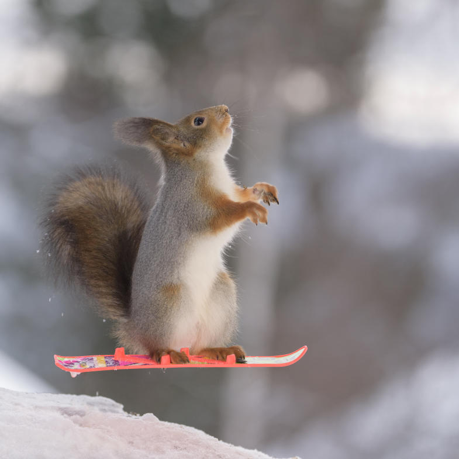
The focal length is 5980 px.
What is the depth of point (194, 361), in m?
4.423
